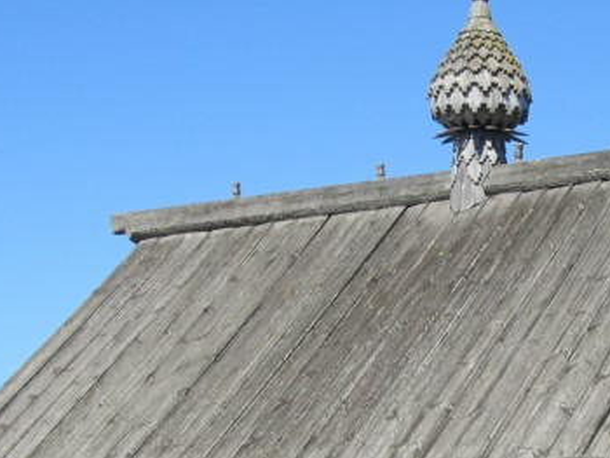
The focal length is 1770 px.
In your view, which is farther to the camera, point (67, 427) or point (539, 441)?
point (67, 427)

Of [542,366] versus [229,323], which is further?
[229,323]

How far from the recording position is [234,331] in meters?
15.7

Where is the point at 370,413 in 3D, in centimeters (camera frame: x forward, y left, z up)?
(1322, -48, -138)

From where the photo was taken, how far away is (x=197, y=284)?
1693 centimetres

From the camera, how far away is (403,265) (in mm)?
15381

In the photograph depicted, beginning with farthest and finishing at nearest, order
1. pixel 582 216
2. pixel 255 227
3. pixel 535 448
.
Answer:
pixel 255 227 > pixel 582 216 > pixel 535 448

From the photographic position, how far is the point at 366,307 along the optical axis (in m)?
15.0

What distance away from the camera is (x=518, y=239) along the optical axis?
48.7 ft

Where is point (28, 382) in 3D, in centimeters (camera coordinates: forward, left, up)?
(1644, 252, -141)

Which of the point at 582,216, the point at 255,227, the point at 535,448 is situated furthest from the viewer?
the point at 255,227

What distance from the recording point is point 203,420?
14296 mm

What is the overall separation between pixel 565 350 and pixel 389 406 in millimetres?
1404

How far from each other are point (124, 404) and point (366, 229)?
9.39 feet

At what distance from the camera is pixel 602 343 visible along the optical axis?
12575 mm

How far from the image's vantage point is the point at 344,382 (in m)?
13.9

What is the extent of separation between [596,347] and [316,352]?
2.86m

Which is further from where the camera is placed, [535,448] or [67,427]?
[67,427]

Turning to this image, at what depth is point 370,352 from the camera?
14.2m

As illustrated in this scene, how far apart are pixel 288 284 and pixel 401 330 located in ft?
6.55

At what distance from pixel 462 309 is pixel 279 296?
2300mm

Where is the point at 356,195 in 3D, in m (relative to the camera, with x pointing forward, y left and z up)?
(16.72, -0.48, 0.31)

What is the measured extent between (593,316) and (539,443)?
1.61 m
